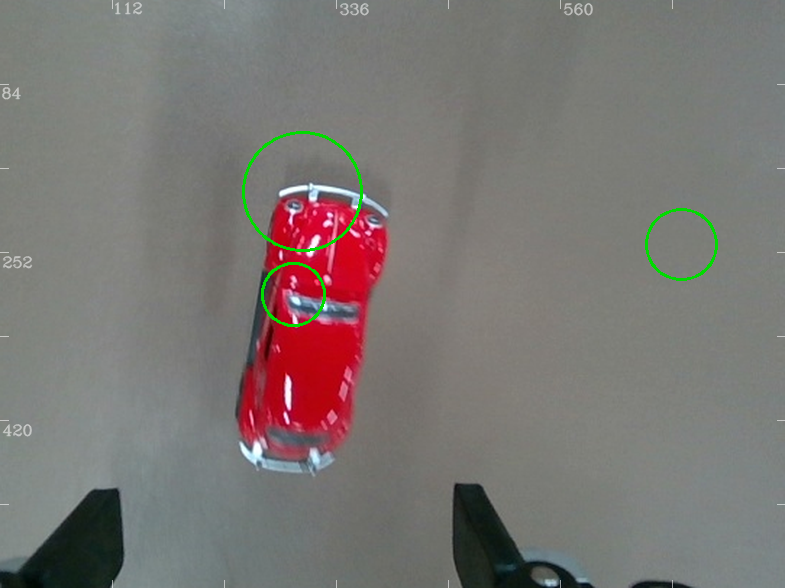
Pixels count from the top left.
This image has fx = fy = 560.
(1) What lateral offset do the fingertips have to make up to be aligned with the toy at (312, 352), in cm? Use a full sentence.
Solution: Taken left-right from the claw, the toy at (312, 352) is located 0.5 centimeters to the right.
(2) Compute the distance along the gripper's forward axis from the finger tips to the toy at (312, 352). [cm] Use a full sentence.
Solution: To be level with the toy at (312, 352), the gripper must still advance 3.8 centimeters.
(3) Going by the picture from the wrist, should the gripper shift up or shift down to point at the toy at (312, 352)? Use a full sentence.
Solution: In the camera picture, the jaws need to travel toward the toy at (312, 352) by going up.
